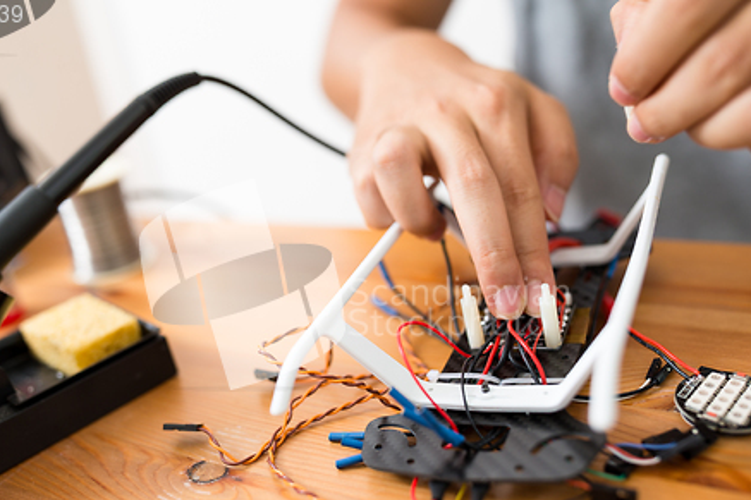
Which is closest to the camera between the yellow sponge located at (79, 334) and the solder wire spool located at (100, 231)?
yellow sponge

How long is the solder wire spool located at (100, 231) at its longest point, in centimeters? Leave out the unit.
6.5

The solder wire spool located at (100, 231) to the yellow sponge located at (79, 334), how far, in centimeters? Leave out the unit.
13.2

